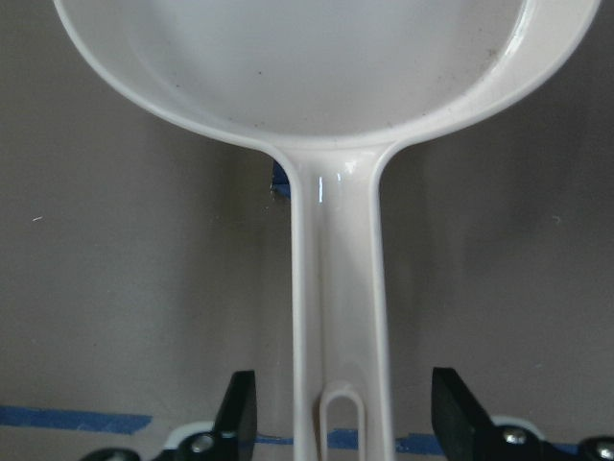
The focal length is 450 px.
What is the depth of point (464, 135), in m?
0.211
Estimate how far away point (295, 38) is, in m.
0.212
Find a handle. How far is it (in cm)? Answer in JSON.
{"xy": [338, 266], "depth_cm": 15.6}
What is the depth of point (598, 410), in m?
0.217
